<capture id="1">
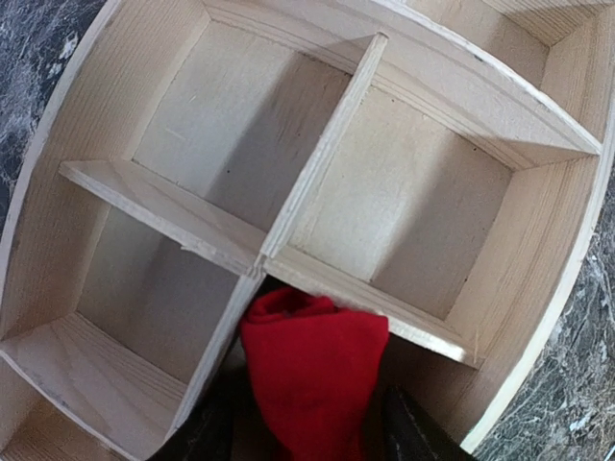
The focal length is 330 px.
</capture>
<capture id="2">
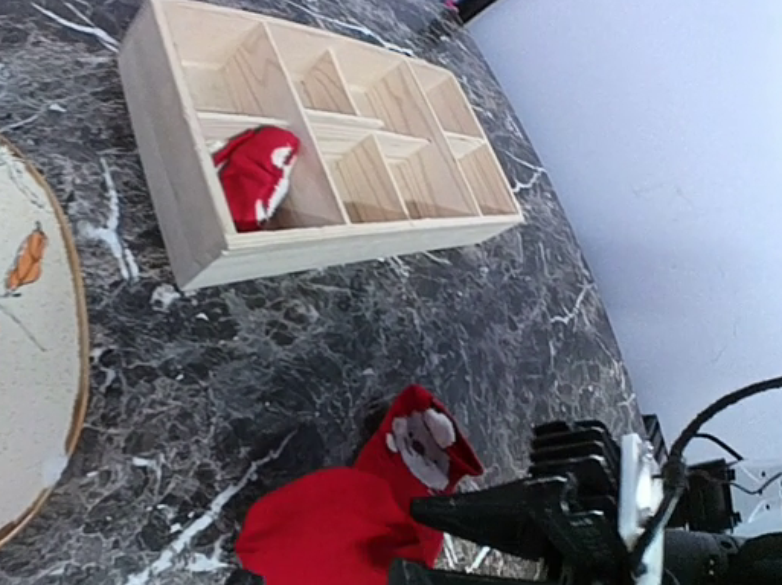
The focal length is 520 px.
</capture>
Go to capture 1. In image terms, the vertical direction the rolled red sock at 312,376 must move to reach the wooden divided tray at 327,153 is up.
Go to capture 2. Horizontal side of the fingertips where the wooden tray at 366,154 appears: right
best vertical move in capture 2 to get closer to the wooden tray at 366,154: up
